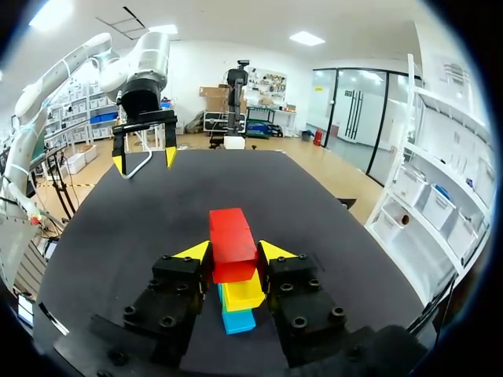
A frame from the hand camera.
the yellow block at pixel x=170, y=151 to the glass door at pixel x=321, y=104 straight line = 501.4cm
